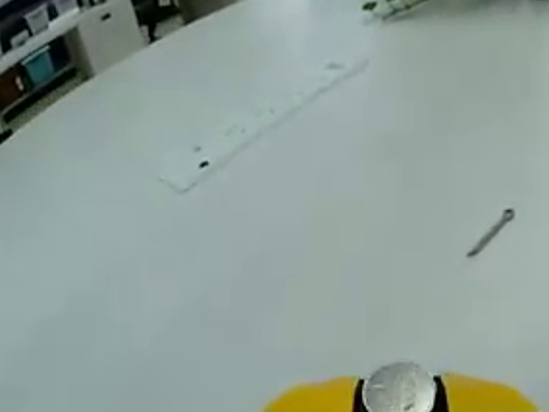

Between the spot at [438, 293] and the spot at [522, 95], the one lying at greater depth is the spot at [522, 95].
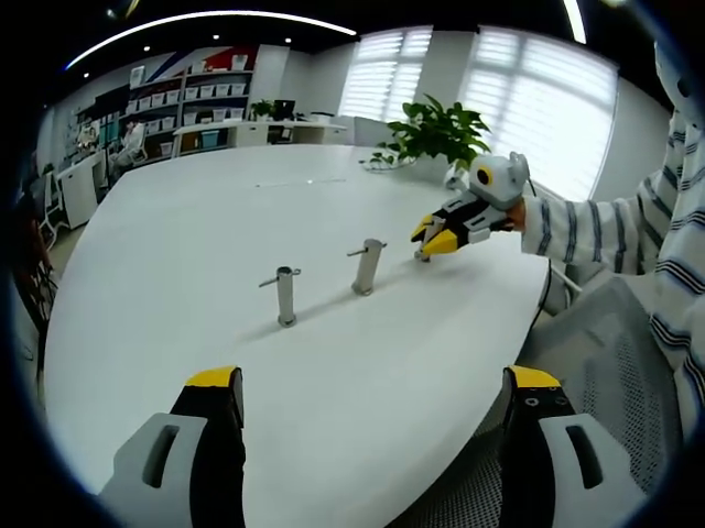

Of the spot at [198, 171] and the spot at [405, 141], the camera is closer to the spot at [198, 171].
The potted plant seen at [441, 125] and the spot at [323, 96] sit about 4625 mm from each other.
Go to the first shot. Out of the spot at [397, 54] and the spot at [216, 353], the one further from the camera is the spot at [397, 54].
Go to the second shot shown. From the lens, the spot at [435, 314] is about 274 mm away.
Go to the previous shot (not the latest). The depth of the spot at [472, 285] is 221 mm.
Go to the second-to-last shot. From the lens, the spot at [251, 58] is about 603 mm away.
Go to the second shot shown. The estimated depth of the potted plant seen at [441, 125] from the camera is 683 mm.
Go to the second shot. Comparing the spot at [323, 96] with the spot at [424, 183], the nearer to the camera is the spot at [424, 183].
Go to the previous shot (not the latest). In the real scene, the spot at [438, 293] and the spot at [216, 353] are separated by 141 mm, point to point.
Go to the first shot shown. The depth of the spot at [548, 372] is 165 mm.
